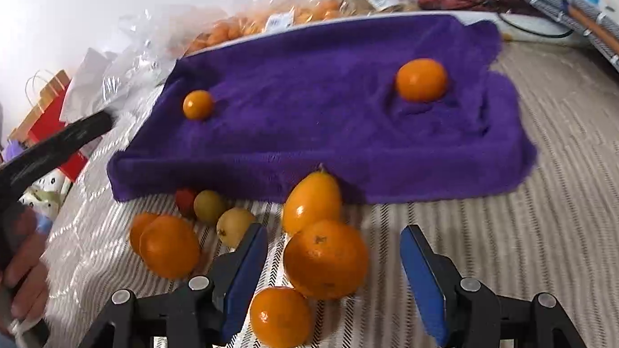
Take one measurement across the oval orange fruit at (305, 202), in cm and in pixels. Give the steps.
Actual size ≈ 3.5 cm
Opposite edges: (281, 212), (340, 190)
Size in pixels = √((340 - 281)² + (212 - 190)²) = 63 px
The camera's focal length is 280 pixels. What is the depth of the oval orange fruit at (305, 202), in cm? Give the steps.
Depth = focal length × actual size / size in pixels = 280 × 3.5 / 63 = 15.6 cm
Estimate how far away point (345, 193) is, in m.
0.166
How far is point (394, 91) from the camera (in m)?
0.225
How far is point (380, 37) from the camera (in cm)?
28.4
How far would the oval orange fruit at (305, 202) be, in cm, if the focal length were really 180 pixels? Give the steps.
Depth = focal length × actual size / size in pixels = 180 × 3.5 / 63 = 10.0 cm
